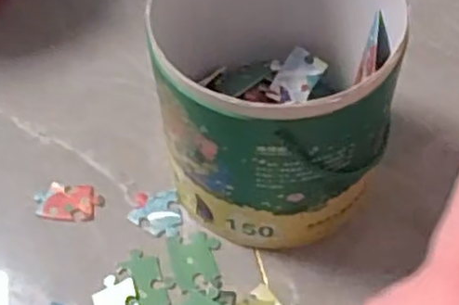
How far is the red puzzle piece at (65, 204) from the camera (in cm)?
56.6
